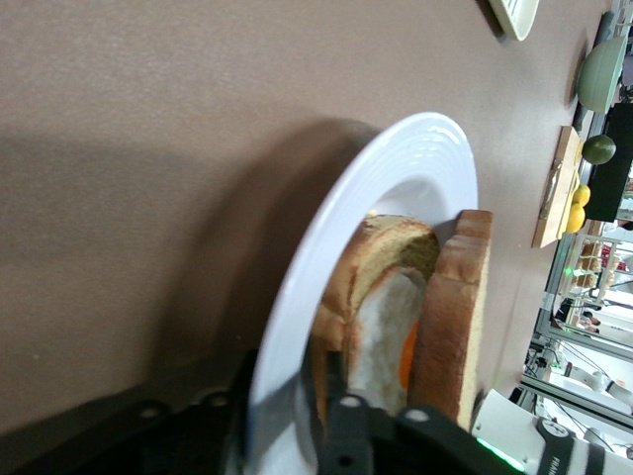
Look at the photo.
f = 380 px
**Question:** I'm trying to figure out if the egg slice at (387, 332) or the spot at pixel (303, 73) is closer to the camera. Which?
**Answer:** spot at pixel (303, 73)

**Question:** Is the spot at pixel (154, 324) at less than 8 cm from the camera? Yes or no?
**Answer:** No

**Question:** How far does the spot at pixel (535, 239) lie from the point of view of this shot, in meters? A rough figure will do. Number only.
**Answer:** 0.76

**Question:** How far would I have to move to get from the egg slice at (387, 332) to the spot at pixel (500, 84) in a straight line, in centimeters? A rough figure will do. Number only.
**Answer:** 29

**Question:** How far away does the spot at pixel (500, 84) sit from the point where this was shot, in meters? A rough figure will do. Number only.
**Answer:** 0.35

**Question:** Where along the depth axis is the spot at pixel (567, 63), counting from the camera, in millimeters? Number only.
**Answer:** 599

